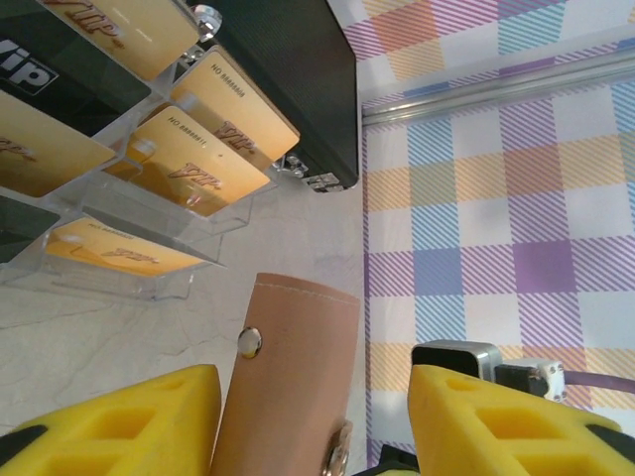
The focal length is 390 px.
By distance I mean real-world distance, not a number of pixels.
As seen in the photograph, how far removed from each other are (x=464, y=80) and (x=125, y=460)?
83.4 centimetres

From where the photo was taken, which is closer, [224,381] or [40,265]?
[40,265]

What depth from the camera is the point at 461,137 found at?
0.772 m

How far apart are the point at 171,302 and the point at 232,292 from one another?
2.99 inches

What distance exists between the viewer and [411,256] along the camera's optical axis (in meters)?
0.767

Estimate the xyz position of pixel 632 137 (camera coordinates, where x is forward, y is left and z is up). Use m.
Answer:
(0.649, -0.539, 0.172)

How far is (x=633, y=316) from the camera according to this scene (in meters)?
0.600

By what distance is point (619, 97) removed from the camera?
0.668m

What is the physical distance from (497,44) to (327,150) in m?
0.440

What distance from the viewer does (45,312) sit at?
20.8cm

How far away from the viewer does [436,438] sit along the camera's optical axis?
75mm

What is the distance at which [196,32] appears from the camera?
0.529ft

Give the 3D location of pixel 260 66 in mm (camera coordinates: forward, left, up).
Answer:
(297, 39, 132)

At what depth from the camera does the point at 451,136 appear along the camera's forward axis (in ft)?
2.563

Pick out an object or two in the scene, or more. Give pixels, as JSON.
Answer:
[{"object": "clear tray", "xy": [149, 283]}]

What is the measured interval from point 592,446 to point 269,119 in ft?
0.672

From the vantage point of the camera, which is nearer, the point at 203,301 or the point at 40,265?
the point at 40,265

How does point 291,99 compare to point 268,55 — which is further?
point 291,99
